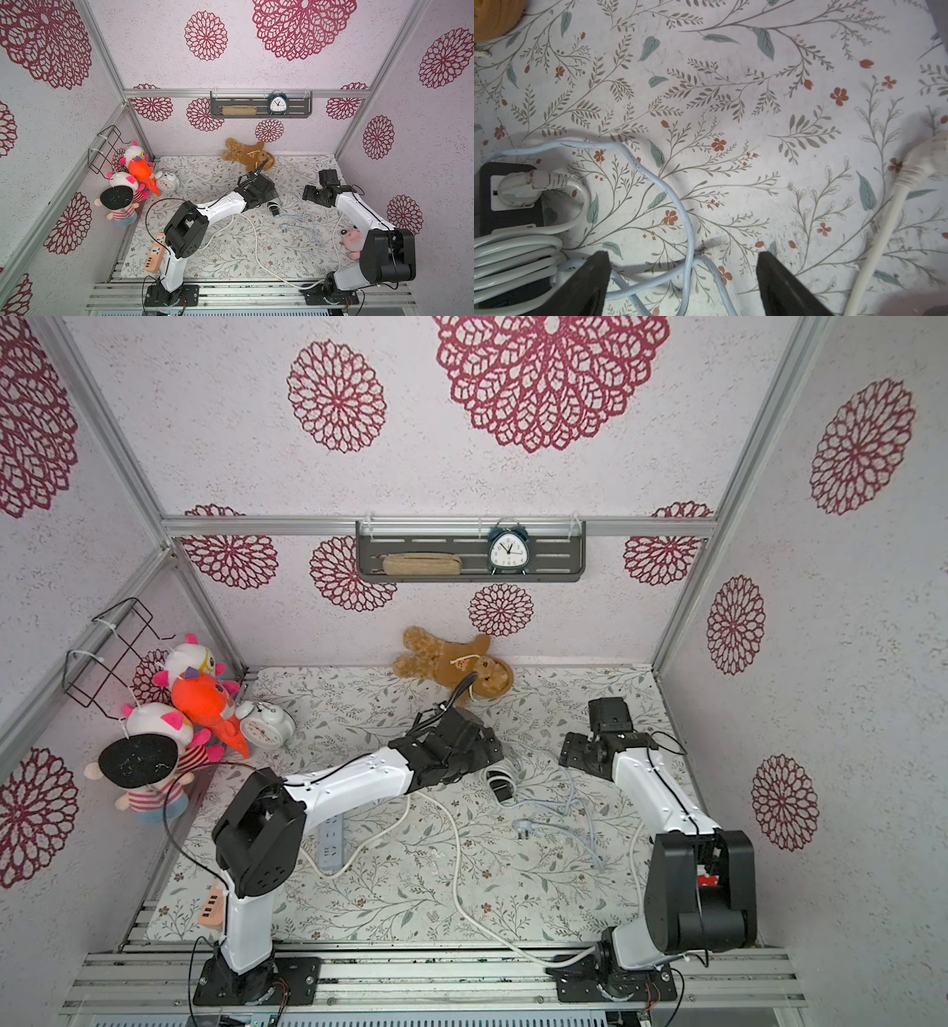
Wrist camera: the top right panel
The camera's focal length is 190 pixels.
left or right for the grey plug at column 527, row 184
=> left
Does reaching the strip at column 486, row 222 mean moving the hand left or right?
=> left
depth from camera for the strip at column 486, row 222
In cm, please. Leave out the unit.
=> 17.5
